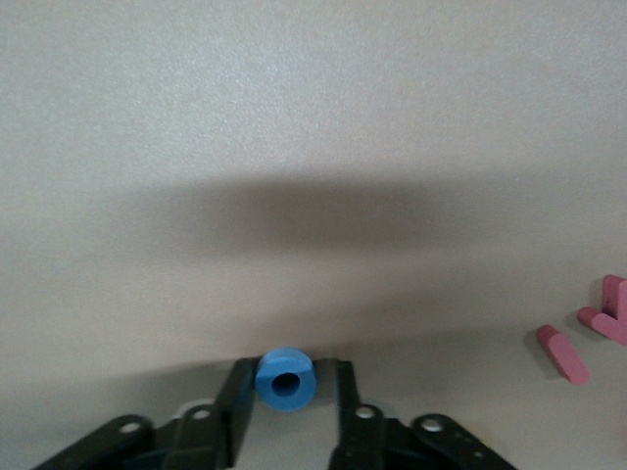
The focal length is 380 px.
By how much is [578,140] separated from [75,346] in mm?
213

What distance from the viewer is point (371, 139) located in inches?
5.51

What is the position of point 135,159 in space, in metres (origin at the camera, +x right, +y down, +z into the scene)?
(-0.065, -0.029, 0.136)

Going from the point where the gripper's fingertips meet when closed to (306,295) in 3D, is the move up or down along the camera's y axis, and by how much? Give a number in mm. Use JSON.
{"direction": "up", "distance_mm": 40}

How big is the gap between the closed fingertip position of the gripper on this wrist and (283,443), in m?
0.028

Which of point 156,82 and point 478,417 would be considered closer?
point 156,82

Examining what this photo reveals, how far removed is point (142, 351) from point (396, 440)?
4.09 inches

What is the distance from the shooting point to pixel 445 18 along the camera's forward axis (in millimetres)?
132

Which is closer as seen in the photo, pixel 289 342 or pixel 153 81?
pixel 153 81

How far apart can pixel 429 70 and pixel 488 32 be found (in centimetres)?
2.4

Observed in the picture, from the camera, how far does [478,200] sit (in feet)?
0.484

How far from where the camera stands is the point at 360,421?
113 millimetres

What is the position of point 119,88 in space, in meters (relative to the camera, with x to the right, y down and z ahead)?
(-0.069, -0.052, 0.131)

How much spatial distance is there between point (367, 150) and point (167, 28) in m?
0.081

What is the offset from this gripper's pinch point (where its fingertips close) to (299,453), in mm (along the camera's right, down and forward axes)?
(3, 34, 4)

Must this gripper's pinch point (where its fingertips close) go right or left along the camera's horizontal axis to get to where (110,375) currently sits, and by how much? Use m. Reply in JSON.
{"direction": "left", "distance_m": 0.074}

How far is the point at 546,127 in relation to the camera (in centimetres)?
14.3

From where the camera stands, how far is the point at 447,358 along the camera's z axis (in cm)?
16.2

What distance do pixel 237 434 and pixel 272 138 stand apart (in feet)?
0.351

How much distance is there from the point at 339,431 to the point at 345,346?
4.0 centimetres

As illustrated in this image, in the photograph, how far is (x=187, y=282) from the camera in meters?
0.148

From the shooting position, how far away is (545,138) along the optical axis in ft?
0.471

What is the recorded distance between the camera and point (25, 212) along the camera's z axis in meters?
0.138

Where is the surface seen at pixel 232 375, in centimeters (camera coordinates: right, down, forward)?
(-3.2, 5.2, 14.6)

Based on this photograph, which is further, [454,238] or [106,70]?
[454,238]
